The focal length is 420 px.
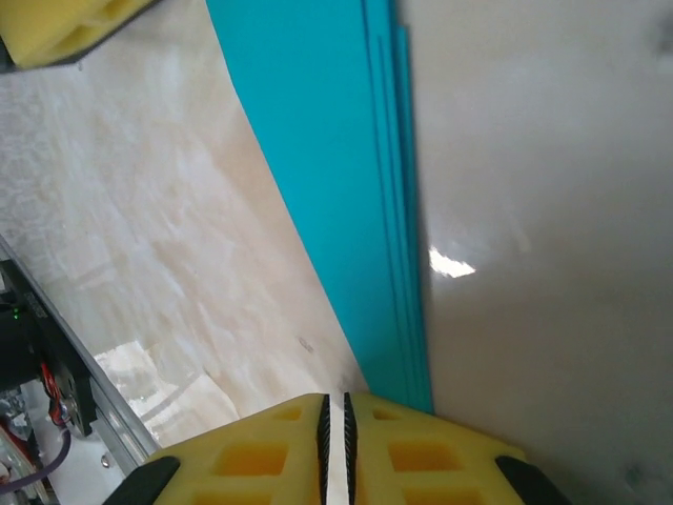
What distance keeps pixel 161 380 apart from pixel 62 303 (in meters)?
0.15

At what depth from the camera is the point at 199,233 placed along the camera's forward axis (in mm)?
125

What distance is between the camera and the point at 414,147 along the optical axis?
6.7 cm

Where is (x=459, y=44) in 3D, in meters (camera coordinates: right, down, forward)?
(0.017, -0.030, 0.058)

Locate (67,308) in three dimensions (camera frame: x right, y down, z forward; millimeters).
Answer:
(-184, 35, 280)

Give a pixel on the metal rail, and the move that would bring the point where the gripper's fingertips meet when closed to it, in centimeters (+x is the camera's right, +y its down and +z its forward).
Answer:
(105,421), offset (-16.6, 8.2, 20.0)

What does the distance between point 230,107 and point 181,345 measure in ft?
0.32

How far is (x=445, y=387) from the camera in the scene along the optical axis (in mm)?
76

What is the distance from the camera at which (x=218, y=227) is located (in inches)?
4.57

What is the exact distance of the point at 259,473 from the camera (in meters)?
0.07

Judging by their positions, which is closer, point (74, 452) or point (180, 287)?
point (180, 287)

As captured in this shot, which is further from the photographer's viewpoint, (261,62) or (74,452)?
(74,452)

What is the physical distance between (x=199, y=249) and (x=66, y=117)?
0.360 feet

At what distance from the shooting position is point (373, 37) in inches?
2.54

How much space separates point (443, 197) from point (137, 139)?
0.373 feet

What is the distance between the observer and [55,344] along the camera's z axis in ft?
1.01

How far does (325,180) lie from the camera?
3.18 inches

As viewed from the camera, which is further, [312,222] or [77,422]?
[77,422]
